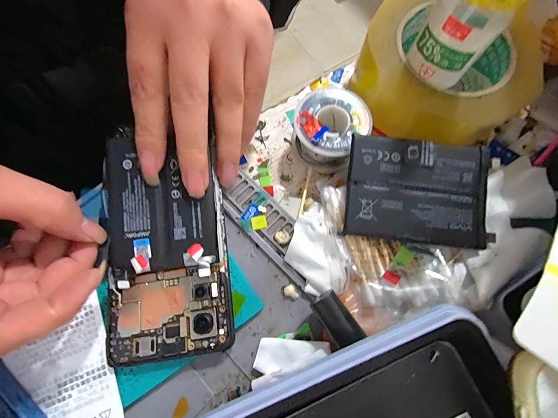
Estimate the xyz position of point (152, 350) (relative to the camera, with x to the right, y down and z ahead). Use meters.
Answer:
(-0.073, 0.083, 0.153)

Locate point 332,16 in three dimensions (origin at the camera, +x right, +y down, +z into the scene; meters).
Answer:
(0.249, -0.900, 1.231)

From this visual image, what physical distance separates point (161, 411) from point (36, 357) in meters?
0.081

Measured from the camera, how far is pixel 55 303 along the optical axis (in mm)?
124

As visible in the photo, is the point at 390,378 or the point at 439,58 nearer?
the point at 390,378

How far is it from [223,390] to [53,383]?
98mm

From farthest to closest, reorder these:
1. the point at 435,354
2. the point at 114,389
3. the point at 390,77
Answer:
the point at 390,77 → the point at 114,389 → the point at 435,354

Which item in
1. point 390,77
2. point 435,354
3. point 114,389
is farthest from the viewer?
point 390,77

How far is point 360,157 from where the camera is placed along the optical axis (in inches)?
6.54

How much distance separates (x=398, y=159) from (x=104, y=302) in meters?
0.206

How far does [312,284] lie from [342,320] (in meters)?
0.030

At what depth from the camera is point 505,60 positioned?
185 mm

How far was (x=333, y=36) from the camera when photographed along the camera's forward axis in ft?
4.174

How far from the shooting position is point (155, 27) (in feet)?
0.449

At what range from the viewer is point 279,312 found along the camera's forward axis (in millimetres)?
171

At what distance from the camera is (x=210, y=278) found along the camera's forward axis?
165 millimetres

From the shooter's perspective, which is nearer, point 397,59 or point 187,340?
point 187,340

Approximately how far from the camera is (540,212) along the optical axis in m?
0.166

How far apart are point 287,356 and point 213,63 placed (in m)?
0.176

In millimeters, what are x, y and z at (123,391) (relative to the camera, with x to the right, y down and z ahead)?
(-90, 106, 152)

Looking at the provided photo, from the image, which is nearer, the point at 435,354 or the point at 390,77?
the point at 435,354

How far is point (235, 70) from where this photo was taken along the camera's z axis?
15.5cm

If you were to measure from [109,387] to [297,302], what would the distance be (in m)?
0.120
